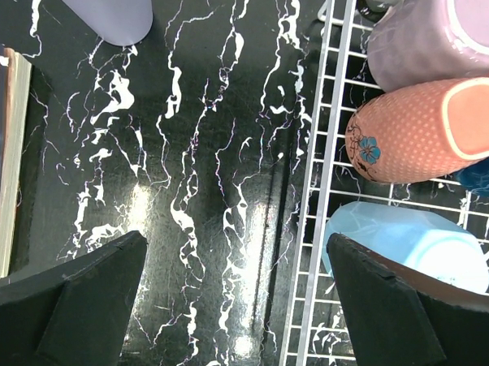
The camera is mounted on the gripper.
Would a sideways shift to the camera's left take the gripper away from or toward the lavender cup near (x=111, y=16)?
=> toward
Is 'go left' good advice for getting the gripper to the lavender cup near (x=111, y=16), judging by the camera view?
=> yes
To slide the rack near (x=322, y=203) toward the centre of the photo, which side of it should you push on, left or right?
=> right
